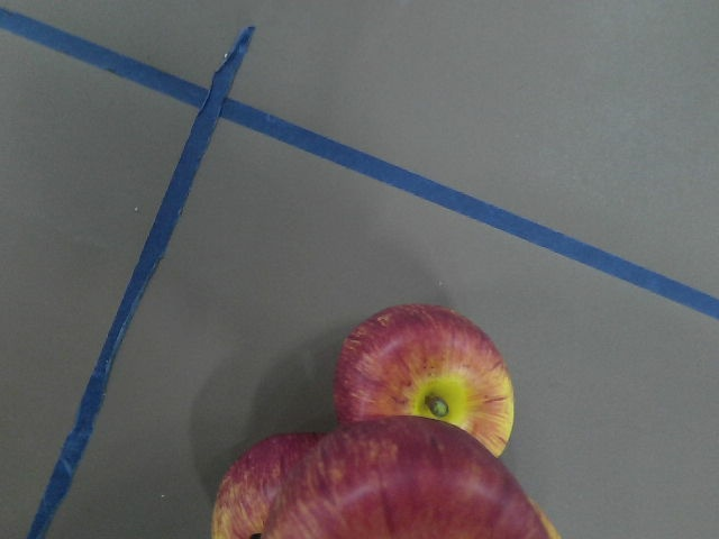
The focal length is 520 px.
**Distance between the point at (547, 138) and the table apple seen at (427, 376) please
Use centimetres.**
approx. 14.3 centimetres

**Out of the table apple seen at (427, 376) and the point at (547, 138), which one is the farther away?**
the point at (547, 138)

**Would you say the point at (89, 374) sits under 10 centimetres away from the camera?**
no

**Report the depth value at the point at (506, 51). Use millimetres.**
approx. 259 millimetres

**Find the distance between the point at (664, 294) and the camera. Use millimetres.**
approx. 266 millimetres

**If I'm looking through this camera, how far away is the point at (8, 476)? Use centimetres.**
approx. 23.8 centimetres

